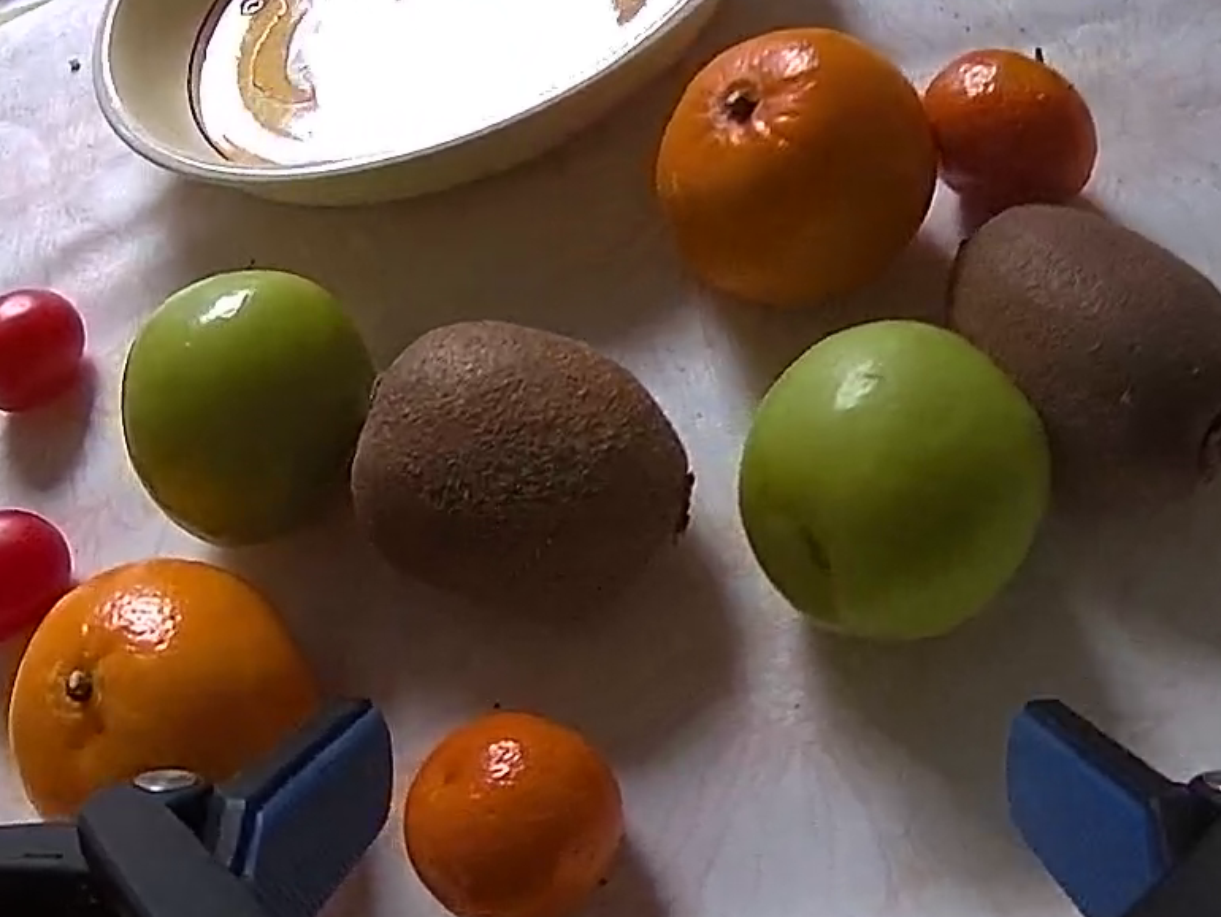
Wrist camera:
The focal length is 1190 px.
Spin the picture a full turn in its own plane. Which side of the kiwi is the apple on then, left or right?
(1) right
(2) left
2
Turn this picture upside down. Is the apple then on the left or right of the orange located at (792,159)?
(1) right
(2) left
1
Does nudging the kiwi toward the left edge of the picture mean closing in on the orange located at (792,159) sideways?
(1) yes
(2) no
2
